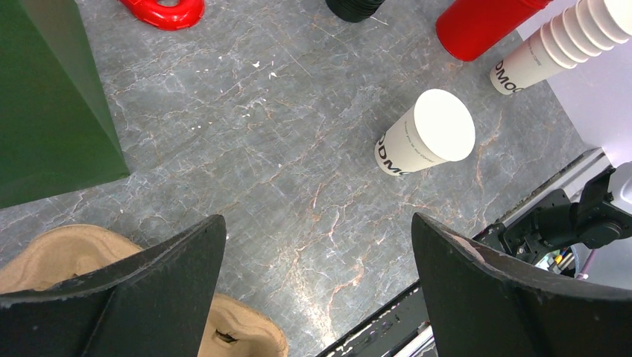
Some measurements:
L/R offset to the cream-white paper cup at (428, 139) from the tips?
4.8 in to the right
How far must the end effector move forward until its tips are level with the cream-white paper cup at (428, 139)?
7.0 in
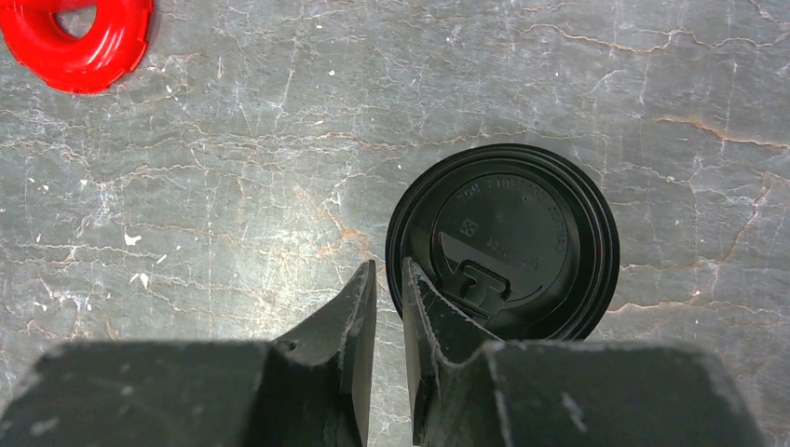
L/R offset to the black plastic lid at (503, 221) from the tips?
1.9 in to the right
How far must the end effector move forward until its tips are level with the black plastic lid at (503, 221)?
1.2 in
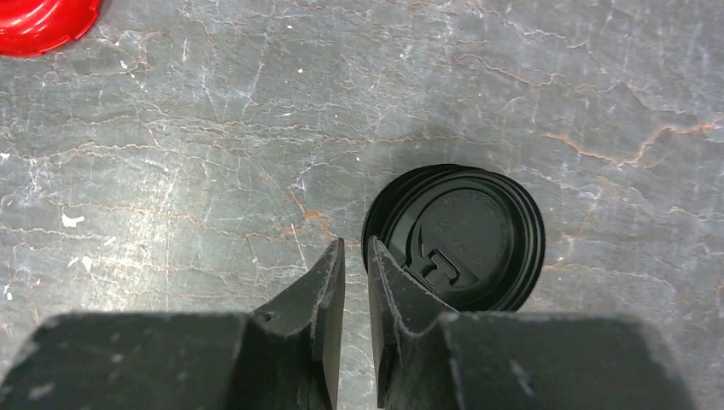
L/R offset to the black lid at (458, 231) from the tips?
2.1 in to the right
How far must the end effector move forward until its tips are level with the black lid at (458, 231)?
1.2 in
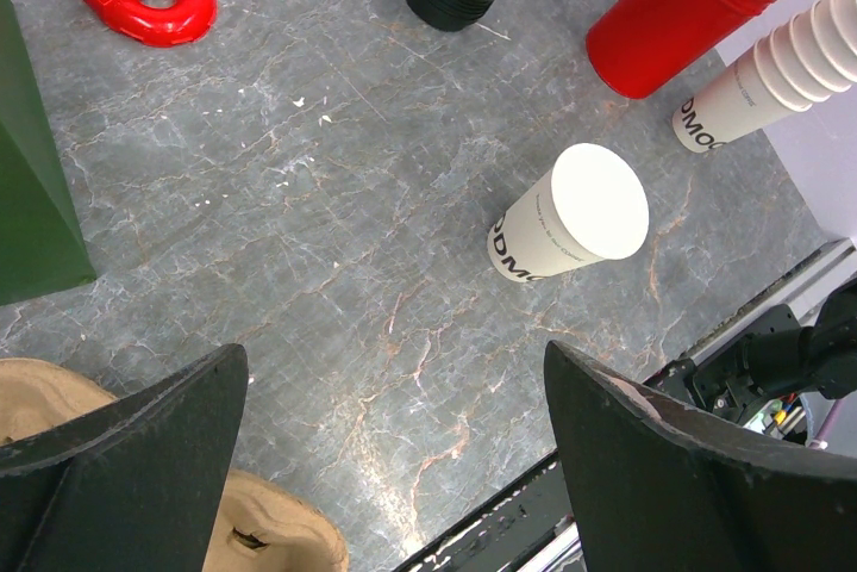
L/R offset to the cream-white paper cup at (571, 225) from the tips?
4.8 in to the right
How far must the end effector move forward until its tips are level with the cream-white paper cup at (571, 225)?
6.9 in
